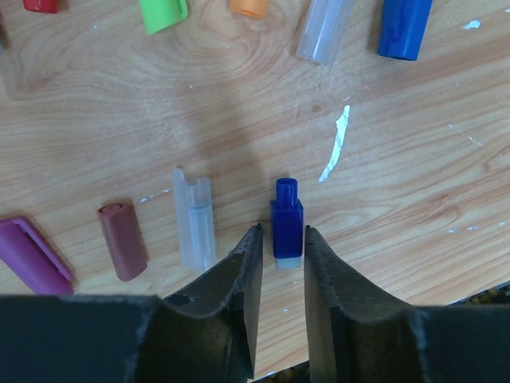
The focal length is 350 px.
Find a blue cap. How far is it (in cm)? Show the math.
Location: (409, 31)
Edge pixels: (382, 26), (424, 30)
Size in the image = sqrt((424 - 382)**2 + (30 - 26)**2) = 42 px
Physical size ~ 1.5 cm
Depth = focal length * physical size / size in the image = 350 * 1.5 / 42 = 12.5 cm
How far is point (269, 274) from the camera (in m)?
0.16
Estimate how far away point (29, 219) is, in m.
0.14
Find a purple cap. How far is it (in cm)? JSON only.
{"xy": [9, 235], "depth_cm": 12.8}
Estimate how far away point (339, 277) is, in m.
0.09
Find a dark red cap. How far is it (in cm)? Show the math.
Location: (118, 219)
Edge pixels: (113, 203), (135, 277)
Size in the image = sqrt((135 - 113)**2 + (277 - 203)**2) = 77 px
Physical size ~ 3.2 cm
Depth = focal length * physical size / size in the image = 350 * 3.2 / 77 = 14.5 cm
